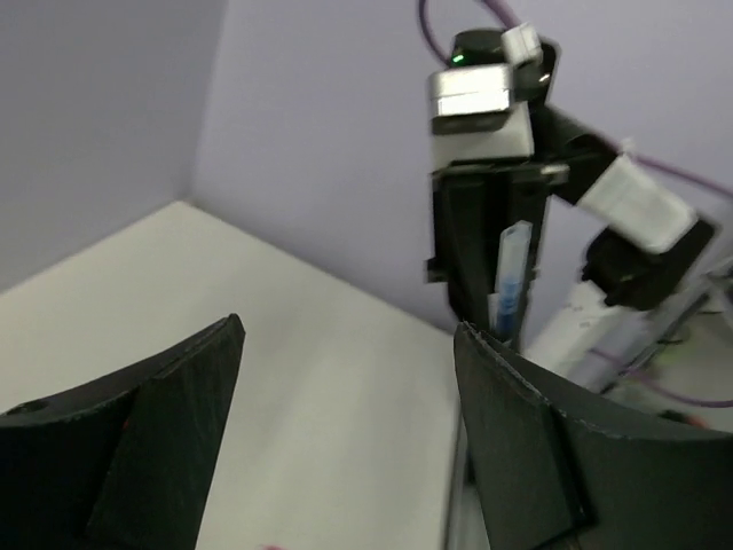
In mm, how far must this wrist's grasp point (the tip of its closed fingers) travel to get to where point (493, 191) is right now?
157

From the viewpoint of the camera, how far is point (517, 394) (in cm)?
8.8

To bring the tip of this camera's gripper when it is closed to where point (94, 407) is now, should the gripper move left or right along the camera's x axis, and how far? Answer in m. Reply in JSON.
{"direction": "left", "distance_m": 0.039}

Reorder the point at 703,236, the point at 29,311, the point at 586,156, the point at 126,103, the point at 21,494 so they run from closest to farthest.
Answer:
1. the point at 21,494
2. the point at 586,156
3. the point at 703,236
4. the point at 29,311
5. the point at 126,103

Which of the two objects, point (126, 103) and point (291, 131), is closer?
point (126, 103)

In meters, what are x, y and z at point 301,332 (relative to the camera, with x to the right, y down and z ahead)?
(-0.113, 0.099, 0.807)

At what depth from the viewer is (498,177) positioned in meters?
0.262

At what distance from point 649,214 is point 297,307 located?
596mm

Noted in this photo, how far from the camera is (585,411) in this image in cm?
7.7

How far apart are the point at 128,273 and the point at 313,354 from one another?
343 mm

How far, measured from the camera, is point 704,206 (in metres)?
0.786

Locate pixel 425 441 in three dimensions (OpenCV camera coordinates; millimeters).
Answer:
(98, 264, 721)

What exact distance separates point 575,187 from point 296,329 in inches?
21.87

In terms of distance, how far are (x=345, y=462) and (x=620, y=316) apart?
1.358 feet

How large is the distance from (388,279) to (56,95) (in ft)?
2.168

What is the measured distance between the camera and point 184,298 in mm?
763

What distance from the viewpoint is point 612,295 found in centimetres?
52.7

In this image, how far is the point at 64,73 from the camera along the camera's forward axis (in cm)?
57.4

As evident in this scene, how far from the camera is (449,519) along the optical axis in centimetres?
62.4

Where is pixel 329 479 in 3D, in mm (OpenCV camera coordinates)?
(-48, 272, 603)

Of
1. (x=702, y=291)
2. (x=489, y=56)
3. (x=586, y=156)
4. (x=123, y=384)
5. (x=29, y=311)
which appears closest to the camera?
(x=123, y=384)

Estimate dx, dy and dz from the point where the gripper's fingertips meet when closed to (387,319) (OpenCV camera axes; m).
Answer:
(0.054, 0.069, 0.795)

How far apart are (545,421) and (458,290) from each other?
8.80 inches

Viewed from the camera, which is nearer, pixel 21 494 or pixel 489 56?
pixel 21 494

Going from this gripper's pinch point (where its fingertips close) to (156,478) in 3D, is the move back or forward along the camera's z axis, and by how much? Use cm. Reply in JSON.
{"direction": "back", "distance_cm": 5.9}

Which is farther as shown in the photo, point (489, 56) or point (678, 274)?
point (678, 274)

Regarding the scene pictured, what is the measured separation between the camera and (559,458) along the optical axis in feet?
0.226
